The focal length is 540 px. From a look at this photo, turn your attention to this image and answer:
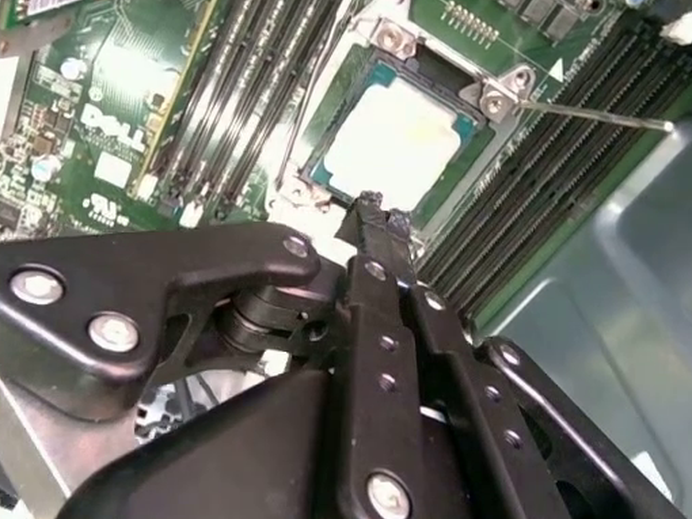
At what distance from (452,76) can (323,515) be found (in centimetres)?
17.8

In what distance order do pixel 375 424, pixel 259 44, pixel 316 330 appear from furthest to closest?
pixel 259 44, pixel 316 330, pixel 375 424

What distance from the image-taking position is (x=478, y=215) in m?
0.23

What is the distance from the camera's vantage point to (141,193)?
8.15 inches

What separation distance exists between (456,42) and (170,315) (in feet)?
0.51

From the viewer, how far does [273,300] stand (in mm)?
106

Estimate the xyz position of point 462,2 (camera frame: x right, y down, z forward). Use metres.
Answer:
(0.040, -0.090, 0.190)

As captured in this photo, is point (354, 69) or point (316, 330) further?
point (354, 69)

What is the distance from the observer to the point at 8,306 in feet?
0.21

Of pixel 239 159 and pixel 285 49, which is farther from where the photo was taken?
pixel 239 159

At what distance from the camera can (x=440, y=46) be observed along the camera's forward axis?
0.631 ft

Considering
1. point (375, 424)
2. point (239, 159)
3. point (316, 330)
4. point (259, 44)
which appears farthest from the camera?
point (239, 159)

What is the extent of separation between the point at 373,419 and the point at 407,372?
16 mm

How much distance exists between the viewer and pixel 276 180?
0.727 feet

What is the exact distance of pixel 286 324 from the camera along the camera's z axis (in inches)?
4.32

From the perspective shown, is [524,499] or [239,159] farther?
[239,159]

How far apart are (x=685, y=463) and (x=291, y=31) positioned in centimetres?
18.5

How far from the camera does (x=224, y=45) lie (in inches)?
7.64

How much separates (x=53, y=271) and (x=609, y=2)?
0.653ft

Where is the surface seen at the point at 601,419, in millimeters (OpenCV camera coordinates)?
(87, 54, 183)

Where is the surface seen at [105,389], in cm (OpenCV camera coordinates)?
(-2.9, 1.6, 6.4)

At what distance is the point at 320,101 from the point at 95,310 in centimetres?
15.5

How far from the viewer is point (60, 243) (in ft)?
0.25
